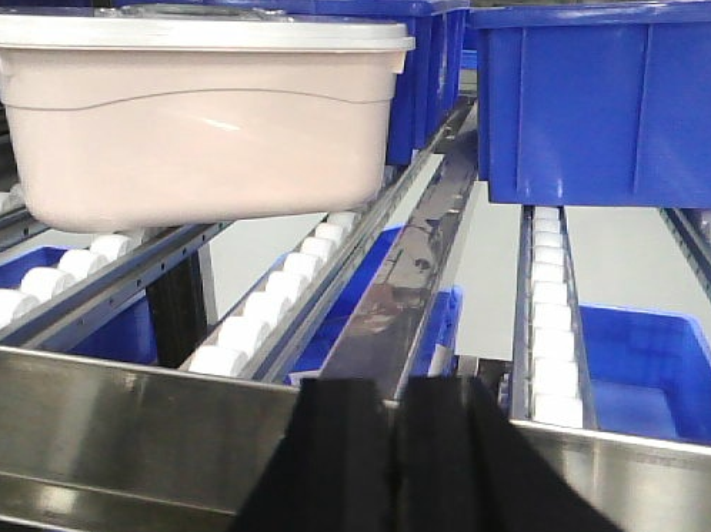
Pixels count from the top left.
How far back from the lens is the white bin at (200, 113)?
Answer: 0.487 meters.
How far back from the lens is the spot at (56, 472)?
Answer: 0.336 meters.
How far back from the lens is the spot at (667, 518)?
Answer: 0.274 meters.
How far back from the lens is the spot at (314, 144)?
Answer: 0.540 meters.
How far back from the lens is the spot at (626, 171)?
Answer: 0.612 meters.
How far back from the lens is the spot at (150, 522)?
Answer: 0.341 meters.
